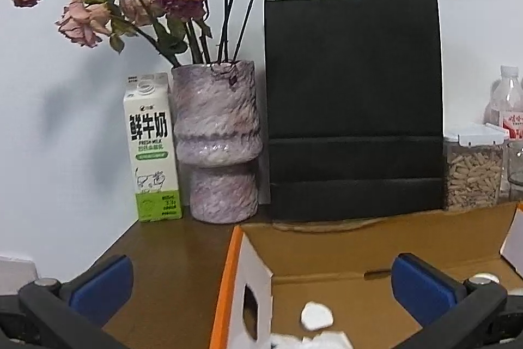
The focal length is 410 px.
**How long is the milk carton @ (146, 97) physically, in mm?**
237

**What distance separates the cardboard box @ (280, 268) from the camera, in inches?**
17.0

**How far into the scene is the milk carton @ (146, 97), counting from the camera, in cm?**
60.9

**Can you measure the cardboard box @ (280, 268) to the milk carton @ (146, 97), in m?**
0.341

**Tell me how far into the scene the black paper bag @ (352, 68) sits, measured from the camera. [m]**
0.554

